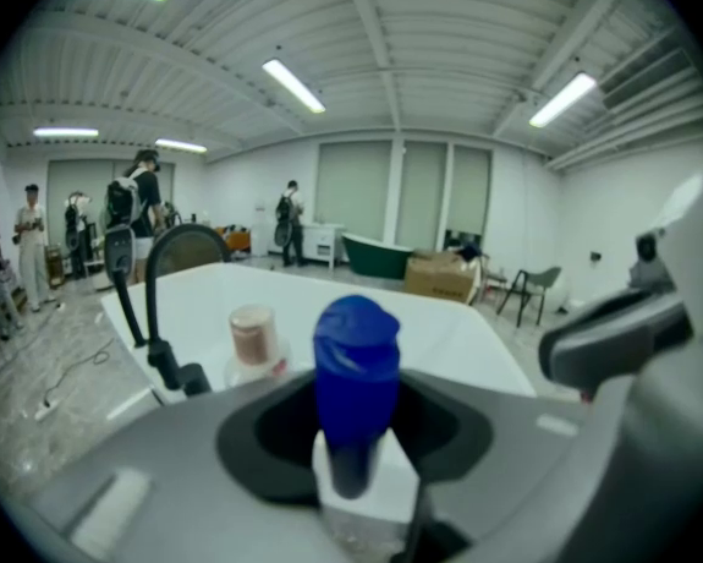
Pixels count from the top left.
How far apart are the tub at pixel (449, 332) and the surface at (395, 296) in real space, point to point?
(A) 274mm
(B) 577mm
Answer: A
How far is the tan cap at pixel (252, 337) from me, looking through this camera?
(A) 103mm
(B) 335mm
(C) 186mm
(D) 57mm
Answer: A
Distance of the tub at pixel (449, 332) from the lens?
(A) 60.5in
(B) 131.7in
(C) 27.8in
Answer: C
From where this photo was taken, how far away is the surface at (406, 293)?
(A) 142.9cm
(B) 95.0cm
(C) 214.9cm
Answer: C
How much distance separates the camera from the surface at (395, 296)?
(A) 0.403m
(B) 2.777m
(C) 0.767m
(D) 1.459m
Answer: C
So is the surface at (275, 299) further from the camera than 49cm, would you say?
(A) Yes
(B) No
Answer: A
